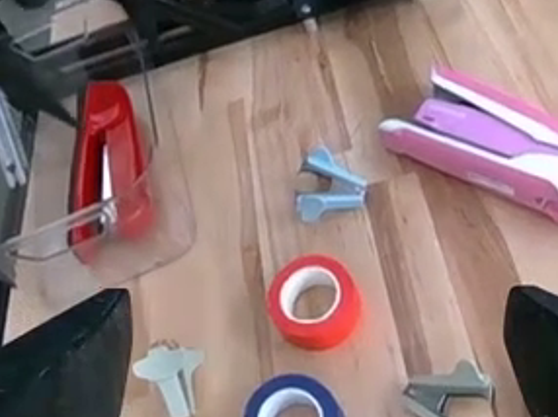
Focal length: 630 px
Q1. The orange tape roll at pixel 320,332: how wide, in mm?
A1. About 66mm

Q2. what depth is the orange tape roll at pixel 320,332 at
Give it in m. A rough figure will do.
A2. About 0.42m

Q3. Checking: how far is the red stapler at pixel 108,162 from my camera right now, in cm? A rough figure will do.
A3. About 56cm

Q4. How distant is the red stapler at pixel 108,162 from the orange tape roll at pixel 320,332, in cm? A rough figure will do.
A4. About 25cm

